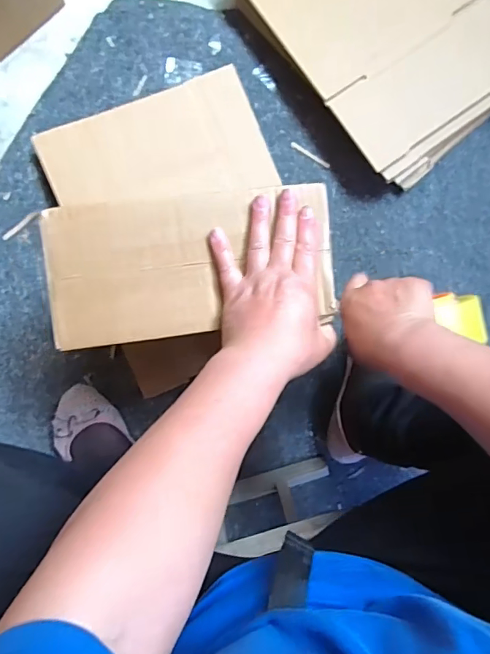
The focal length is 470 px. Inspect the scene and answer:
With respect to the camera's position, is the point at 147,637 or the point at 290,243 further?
the point at 290,243

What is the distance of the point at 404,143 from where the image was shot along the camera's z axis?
0.639 m

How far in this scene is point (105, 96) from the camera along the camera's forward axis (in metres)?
0.688

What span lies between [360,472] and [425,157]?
0.471m

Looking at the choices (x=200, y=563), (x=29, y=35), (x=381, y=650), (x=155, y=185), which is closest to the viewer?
(x=381, y=650)

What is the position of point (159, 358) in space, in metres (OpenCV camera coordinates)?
(-0.115, 0.043, 0.660)

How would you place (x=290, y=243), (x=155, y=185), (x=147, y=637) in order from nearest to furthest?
(x=147, y=637), (x=290, y=243), (x=155, y=185)

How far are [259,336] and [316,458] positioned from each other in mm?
377

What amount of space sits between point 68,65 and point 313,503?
71.5 cm

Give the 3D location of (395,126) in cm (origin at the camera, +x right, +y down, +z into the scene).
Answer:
(21.5, -28.4, 64.5)

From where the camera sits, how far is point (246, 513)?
2.242 ft

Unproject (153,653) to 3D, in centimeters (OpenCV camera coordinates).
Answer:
(-4.9, 18.0, 26.5)

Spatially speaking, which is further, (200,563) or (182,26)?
(182,26)

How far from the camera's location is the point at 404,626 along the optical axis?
254 millimetres

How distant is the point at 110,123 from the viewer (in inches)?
25.68

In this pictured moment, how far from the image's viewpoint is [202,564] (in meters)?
0.300

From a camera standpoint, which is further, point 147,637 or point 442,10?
point 442,10

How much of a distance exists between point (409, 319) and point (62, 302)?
0.302 metres

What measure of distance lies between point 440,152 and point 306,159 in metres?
0.200

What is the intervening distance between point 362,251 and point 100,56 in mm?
466

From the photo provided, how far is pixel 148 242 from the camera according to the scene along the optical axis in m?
0.431

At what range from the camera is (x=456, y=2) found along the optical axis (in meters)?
0.649

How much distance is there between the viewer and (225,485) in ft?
1.041
